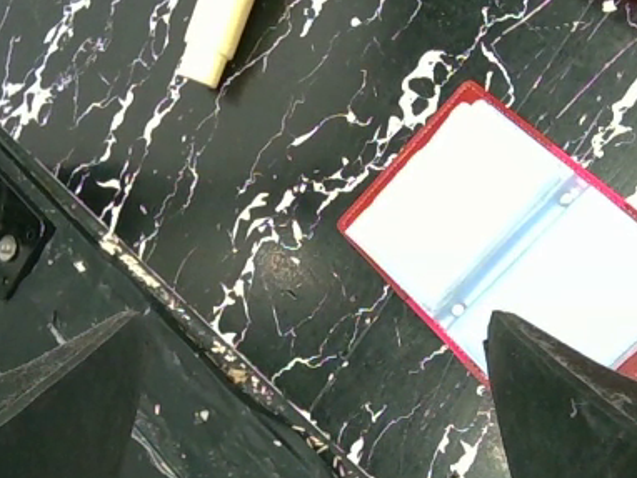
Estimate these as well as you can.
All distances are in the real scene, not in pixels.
Euclidean distance the spot at pixel (437, 468) to the spot at pixel (249, 448):
11.2cm
depth at the spot at pixel (274, 229):
38.2cm
the spot at pixel (416, 184) compared to the spot at pixel (197, 125), nearer:
the spot at pixel (416, 184)
closest between the spot at pixel (249, 448) and the spot at pixel (135, 52):
the spot at pixel (249, 448)
